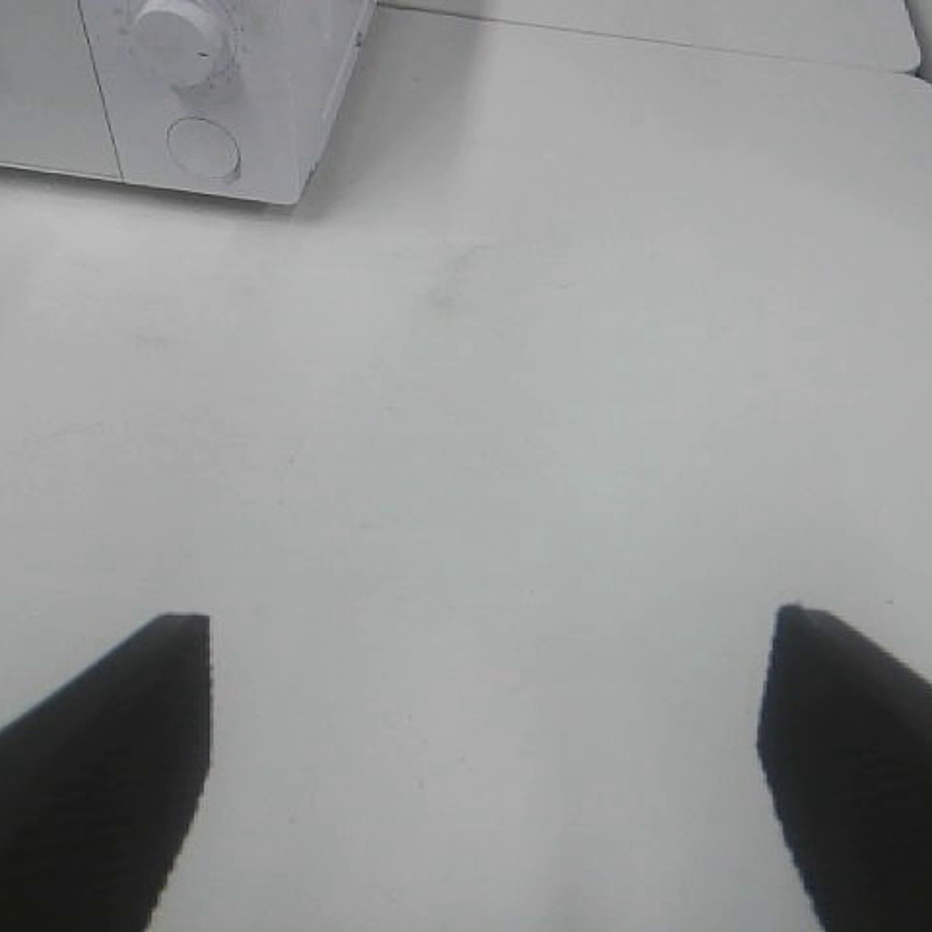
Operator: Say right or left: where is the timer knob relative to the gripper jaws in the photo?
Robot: left
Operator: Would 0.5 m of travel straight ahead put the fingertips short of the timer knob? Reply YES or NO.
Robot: NO
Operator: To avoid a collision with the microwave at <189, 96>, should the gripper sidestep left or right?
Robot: right
